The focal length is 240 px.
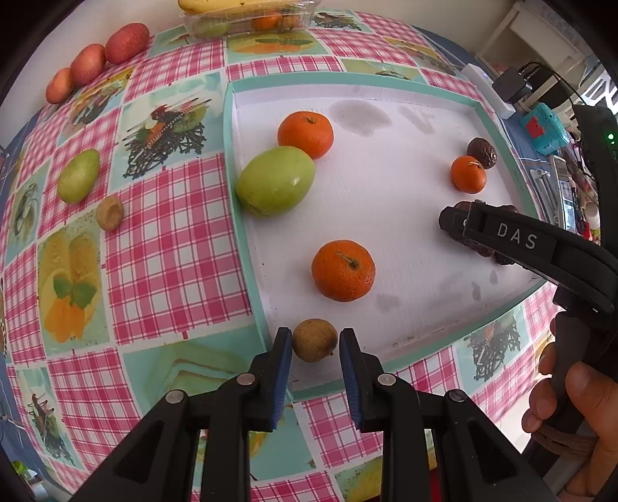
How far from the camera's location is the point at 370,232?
0.160 metres

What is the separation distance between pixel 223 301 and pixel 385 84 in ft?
0.784

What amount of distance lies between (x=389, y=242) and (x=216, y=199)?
126 mm

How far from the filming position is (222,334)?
0.454 feet

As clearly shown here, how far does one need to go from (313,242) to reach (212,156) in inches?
4.12

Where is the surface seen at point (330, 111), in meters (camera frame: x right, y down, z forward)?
(0.015, -0.142, 0.174)

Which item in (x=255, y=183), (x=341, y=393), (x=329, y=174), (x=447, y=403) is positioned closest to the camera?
(x=447, y=403)

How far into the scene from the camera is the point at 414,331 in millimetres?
155

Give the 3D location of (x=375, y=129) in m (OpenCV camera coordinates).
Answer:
(0.055, -0.127, 0.178)

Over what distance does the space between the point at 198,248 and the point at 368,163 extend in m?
0.142

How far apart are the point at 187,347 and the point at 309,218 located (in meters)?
0.118

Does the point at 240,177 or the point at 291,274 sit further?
the point at 291,274

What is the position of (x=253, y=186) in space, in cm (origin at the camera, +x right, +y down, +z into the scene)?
(-3.2, -4.6, 11.9)

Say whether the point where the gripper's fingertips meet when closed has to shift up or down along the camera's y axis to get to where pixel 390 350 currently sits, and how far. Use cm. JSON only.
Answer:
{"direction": "down", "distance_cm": 1.9}

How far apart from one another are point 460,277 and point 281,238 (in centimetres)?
14.4

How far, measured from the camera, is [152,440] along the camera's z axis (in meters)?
0.045

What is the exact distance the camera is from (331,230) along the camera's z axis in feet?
0.513

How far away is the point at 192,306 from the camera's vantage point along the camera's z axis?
0.452ft

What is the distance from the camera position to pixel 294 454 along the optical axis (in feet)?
0.420

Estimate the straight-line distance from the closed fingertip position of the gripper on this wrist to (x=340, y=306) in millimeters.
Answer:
29

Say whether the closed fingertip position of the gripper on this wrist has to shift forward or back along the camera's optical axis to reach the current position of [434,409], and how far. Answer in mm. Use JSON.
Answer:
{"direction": "back", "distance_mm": 68}

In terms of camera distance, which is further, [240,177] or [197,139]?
[197,139]

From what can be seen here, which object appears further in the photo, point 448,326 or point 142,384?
point 448,326

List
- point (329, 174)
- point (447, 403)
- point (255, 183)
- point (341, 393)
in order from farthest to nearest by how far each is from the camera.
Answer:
point (329, 174), point (341, 393), point (255, 183), point (447, 403)

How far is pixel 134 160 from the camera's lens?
5.72 inches

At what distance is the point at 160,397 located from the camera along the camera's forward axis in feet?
0.403

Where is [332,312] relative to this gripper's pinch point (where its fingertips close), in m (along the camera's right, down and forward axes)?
(0.013, -0.009, 0.018)
